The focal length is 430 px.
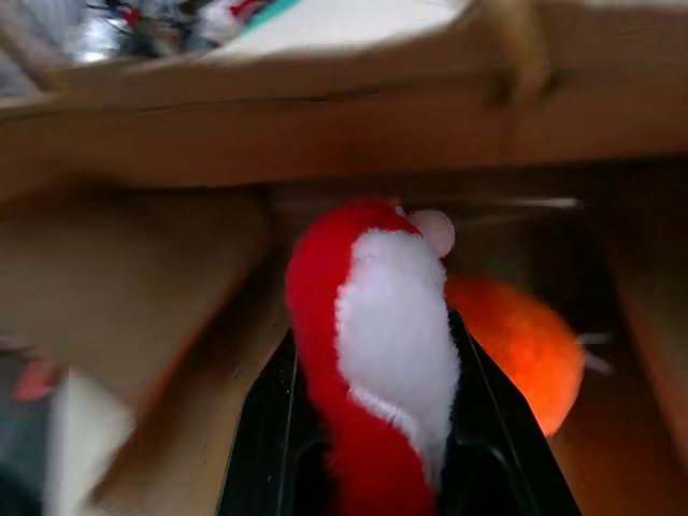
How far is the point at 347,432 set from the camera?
56 mm

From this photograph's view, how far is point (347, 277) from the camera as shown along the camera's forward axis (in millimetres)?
59

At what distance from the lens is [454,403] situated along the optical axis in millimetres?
61

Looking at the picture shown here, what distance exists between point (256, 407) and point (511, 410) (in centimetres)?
3.7

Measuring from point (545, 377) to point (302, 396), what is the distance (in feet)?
0.38

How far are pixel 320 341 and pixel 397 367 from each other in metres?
0.01

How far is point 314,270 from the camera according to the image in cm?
6.3

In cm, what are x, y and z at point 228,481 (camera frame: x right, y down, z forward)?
(-1.4, 2.9, 5.3)

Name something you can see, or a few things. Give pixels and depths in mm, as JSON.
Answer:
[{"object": "orange toy", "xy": [515, 350], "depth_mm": 149}, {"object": "red toy", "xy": [367, 355], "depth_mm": 56}]

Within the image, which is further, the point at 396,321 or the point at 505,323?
the point at 505,323

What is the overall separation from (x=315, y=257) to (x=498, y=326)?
113 millimetres

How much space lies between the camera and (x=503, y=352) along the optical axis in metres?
0.15

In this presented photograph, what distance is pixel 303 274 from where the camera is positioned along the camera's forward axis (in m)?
0.06

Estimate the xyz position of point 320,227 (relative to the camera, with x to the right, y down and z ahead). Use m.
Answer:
(-0.003, -0.004, 0.068)

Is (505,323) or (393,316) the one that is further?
(505,323)

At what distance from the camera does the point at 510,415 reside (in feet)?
0.20

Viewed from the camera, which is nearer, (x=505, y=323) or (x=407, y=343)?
(x=407, y=343)

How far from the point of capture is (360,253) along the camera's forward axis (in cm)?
6.1
